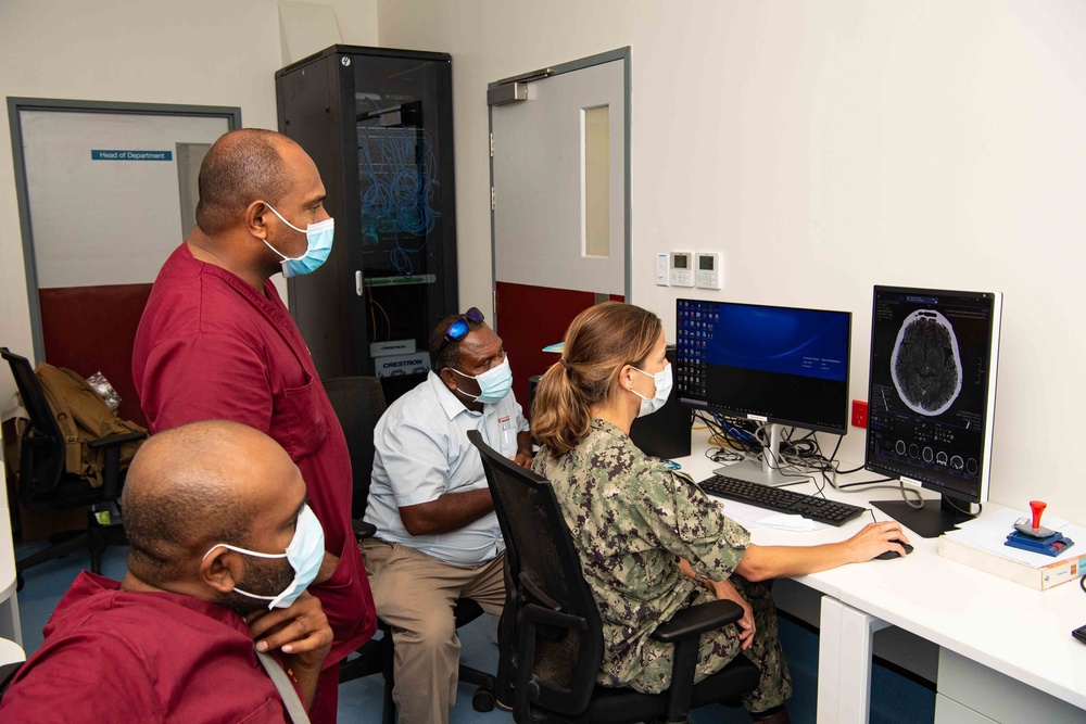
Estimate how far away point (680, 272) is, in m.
2.977
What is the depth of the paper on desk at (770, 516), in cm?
210.0
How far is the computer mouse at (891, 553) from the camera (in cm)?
185.9
